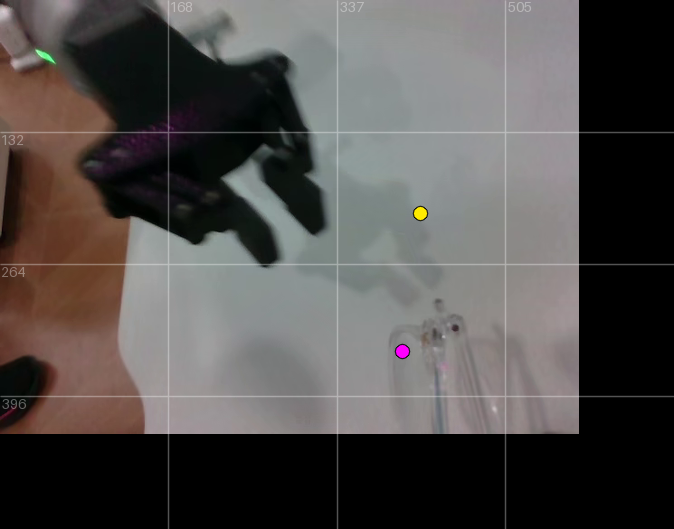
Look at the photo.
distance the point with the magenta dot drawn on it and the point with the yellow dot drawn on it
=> About 10 cm
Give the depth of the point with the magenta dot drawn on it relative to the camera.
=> About 34 cm
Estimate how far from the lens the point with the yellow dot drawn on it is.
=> About 38 cm
